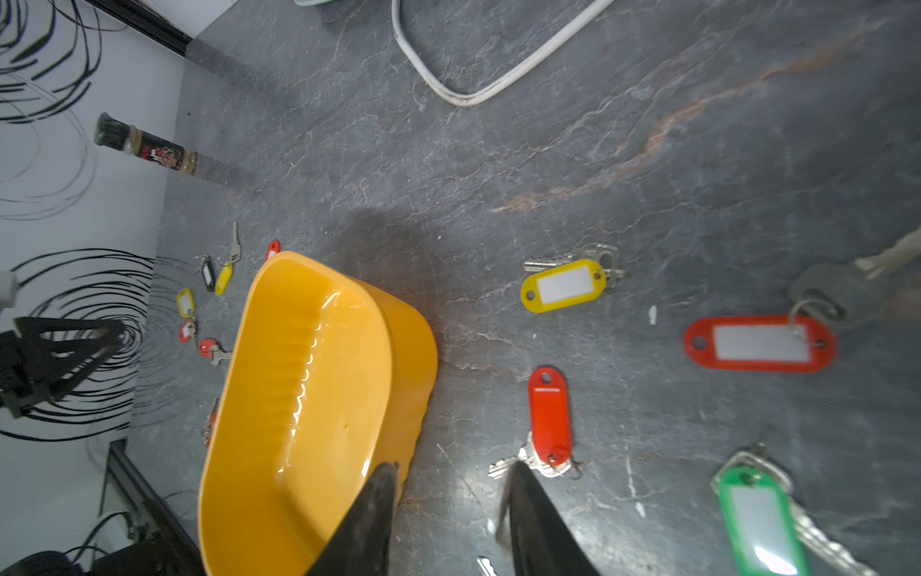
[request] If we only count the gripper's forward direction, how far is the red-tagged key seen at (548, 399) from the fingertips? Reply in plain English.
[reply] 7.7 cm forward.
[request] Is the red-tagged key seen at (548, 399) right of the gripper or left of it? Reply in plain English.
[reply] I'd say right.
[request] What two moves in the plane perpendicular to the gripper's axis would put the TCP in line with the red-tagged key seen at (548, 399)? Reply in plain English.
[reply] It's 5.4 cm right and 4.9 cm down in the gripper's frame.
